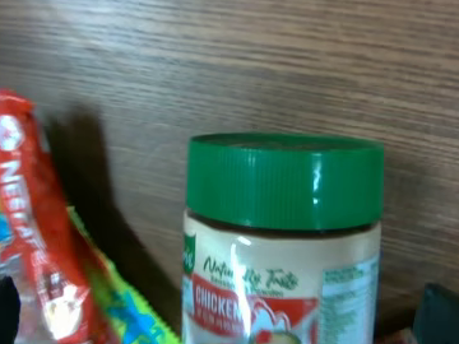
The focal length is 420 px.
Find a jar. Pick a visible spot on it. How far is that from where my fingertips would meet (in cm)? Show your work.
Where the fingertips would meet: pixel (216, 301), depth: about 9.5 cm
Jar: pixel (284, 240), depth: about 11.8 cm
Forward = object depth - fingertip depth = 11.8 - 9.5 = 2.3 cm
Right of the fingertips: about 2.0 cm
Down from the fingertips: about -0.9 cm
Distance = sqrt(forward^2 + right^2 + down^2) = sqrt(2.3^2 + 2.0^2 + (-0.9)^2) = 3.2 cm
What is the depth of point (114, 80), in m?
0.20
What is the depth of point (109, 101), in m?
0.20
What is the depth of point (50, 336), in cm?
19.4
